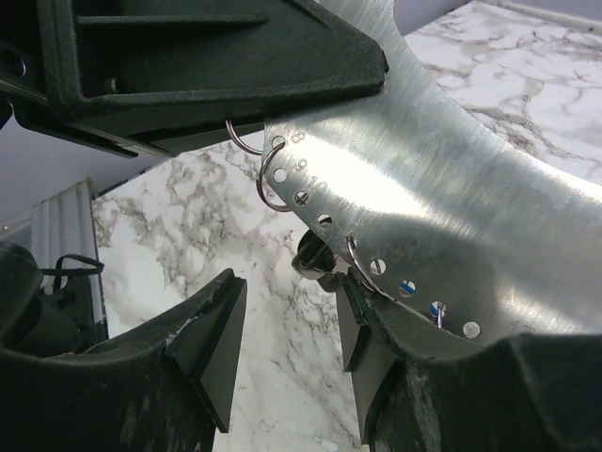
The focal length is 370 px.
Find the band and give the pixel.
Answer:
[423, 180]

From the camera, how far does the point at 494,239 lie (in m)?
0.10

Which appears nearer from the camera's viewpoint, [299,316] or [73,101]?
[73,101]

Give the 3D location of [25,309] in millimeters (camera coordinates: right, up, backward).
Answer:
(-239, -69, -313)

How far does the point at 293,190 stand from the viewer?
0.11 m

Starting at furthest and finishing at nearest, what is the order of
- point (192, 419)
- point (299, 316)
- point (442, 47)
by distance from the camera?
point (442, 47)
point (299, 316)
point (192, 419)

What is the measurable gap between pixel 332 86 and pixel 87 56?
64 mm

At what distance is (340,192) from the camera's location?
0.343 feet

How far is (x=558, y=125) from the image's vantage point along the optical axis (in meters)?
0.40

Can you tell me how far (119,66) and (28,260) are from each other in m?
0.29

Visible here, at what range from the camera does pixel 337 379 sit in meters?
0.29

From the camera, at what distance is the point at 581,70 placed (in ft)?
1.46

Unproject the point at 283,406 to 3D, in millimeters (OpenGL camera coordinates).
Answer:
(-16, -141, -292)

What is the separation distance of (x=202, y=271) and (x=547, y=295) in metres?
0.35

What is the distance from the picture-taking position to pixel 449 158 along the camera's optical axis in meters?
0.10

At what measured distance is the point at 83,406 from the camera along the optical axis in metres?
0.05

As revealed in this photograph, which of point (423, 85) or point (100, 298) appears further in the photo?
point (100, 298)

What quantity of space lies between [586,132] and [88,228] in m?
0.61
